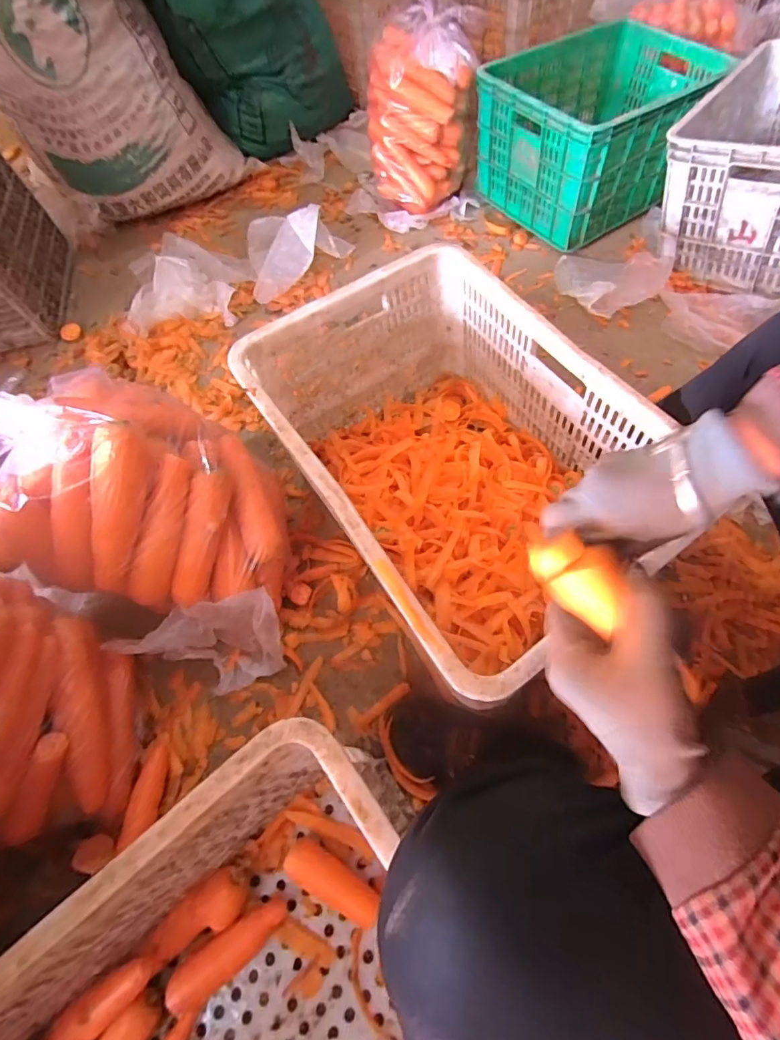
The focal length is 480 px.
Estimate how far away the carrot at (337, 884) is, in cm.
52.3
